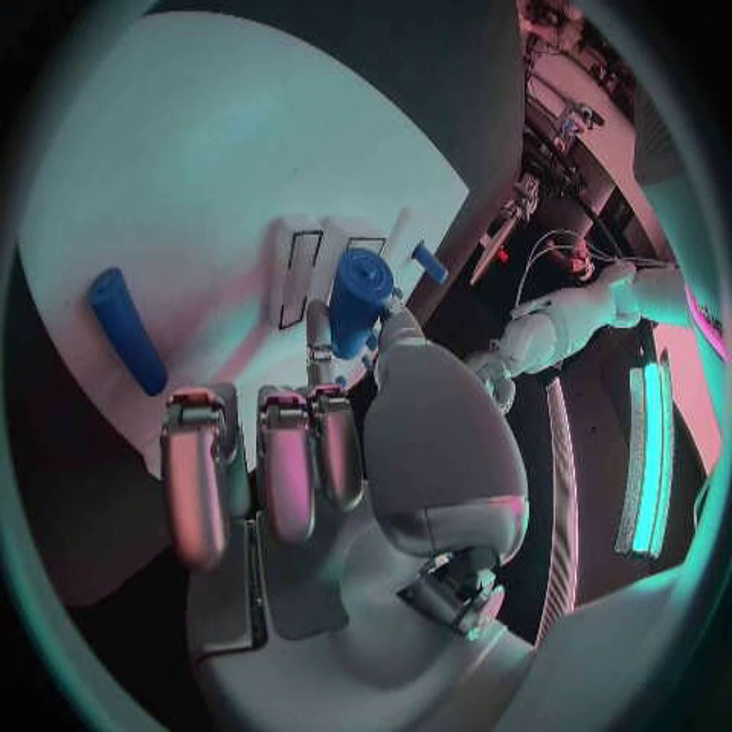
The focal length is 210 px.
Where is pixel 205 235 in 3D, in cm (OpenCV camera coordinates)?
(-6.5, -4.4, 6.5)

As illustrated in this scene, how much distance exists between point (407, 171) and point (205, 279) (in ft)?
0.486

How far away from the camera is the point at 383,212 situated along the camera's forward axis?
142 millimetres

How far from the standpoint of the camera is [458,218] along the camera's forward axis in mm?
275

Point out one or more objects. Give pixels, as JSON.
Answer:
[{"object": "blue cylinder", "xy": [128, 328]}]

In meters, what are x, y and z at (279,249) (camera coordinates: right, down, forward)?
(-0.042, -0.049, 0.095)

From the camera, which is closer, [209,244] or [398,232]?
[209,244]

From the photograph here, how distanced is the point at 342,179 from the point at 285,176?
3.6 centimetres

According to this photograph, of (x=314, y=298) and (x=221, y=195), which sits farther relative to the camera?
(x=314, y=298)

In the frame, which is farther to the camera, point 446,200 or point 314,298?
point 446,200

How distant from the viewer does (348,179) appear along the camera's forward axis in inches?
3.94

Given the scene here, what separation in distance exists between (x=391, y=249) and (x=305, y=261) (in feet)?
0.354

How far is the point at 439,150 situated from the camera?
0.434ft

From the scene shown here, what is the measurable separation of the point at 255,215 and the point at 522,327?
0.422 meters

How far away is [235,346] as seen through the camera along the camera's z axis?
0.394 feet

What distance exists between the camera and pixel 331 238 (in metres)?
0.104

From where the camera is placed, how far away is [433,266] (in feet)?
0.674

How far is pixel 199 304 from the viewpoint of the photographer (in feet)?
0.268
